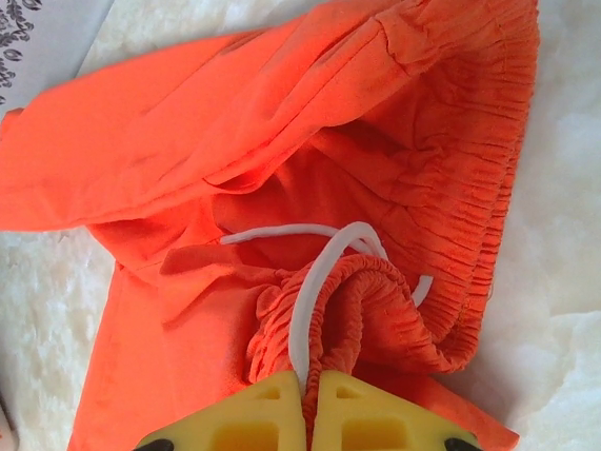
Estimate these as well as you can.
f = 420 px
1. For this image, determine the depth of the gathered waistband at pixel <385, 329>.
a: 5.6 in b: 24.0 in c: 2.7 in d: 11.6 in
a
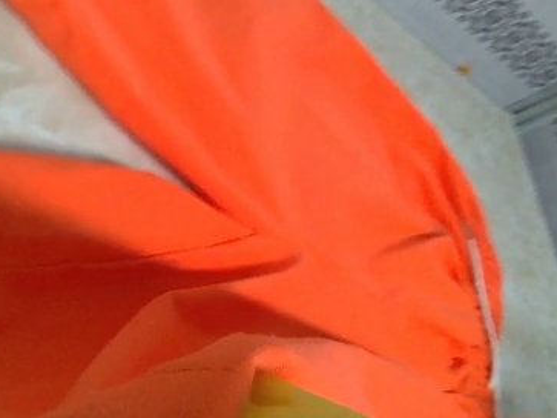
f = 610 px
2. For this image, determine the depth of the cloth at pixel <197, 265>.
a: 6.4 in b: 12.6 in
b
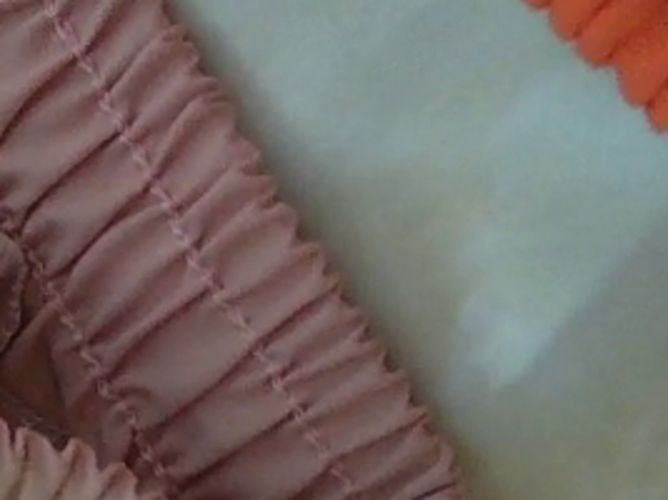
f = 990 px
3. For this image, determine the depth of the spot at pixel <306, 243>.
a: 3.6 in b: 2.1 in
a
